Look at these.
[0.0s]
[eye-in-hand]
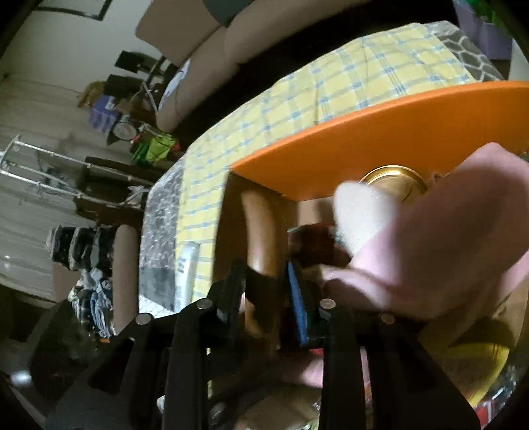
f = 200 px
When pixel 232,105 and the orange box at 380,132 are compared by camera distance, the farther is pixel 232,105.
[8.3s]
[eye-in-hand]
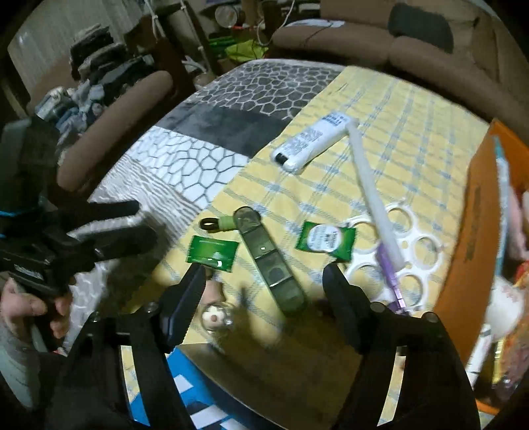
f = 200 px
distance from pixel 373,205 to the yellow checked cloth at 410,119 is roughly 0.205 metres
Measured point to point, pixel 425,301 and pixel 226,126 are 0.372 metres apart.
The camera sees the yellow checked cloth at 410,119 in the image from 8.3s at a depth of 0.243 metres.
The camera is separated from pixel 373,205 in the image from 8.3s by 0.186 metres.
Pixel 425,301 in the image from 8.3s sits 0.133 metres from the camera.
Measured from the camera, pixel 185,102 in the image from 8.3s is 0.433 metres away.
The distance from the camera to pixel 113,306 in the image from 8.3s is 0.205 metres.
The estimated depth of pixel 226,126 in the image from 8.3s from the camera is 0.327 metres.
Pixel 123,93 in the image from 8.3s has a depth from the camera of 0.695 metres.
